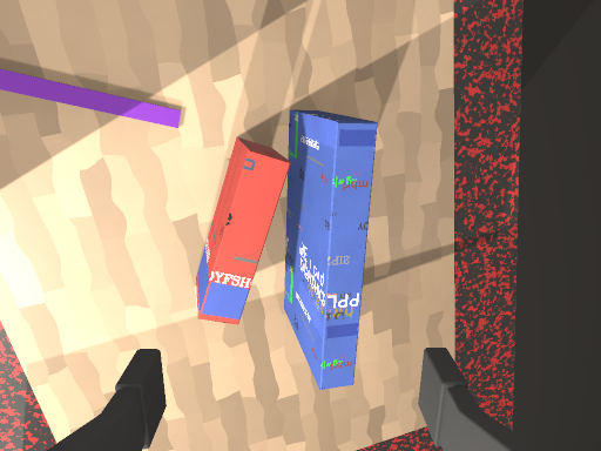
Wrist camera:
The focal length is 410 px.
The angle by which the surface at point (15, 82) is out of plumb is 90°.
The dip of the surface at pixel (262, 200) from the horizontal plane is 0°.
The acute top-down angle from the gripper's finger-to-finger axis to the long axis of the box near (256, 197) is 71°.
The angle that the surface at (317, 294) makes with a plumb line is 0°.
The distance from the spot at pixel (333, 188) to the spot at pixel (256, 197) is 54 mm.
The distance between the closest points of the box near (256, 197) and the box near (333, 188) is 12 mm.
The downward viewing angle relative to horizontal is 66°.
